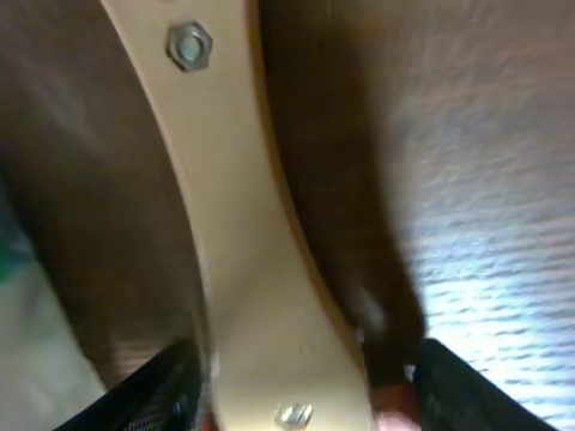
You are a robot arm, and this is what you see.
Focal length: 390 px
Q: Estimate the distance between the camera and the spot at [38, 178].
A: Around 0.092 m.
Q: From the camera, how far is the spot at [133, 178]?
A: Around 0.090 m.
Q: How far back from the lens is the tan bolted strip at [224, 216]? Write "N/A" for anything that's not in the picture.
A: Around 0.072 m.
